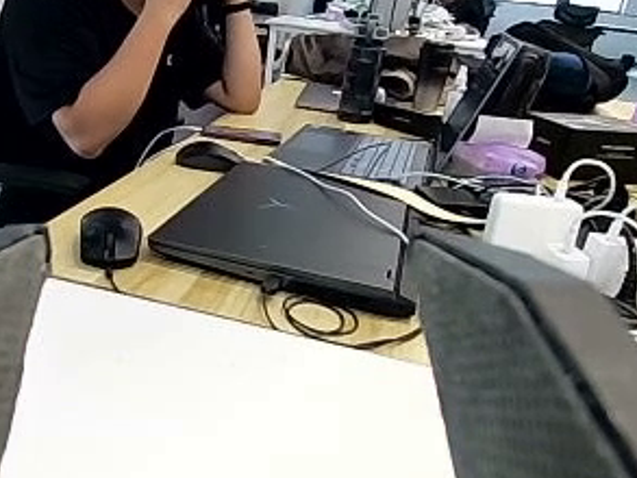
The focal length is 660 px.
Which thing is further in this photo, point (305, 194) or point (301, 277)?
point (305, 194)

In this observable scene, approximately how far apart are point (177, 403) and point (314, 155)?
2.227ft

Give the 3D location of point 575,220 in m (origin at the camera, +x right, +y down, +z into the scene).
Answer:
(0.223, -0.017, 0.617)

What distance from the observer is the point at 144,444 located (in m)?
0.395

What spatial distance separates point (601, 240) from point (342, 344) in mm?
246

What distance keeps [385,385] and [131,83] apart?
610 millimetres

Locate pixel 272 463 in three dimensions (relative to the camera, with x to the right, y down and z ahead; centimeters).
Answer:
(-2.8, 13.5, 39.8)

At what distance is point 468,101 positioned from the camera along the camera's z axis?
3.489 feet

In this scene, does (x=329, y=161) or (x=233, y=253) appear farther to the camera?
(x=329, y=161)

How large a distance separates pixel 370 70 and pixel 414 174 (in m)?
0.437

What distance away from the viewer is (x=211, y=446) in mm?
404

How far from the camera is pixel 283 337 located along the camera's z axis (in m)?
0.534

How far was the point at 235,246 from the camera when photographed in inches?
25.72

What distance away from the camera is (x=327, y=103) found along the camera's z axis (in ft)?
5.044

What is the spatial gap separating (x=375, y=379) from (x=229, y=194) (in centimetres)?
39.1

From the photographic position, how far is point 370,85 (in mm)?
1381

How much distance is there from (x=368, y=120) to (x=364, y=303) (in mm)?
870

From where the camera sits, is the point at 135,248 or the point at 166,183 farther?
the point at 166,183

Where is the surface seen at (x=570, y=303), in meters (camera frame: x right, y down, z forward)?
(0.026, 0.007, 0.072)

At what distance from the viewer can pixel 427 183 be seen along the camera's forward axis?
0.982 metres

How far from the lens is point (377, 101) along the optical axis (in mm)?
1422
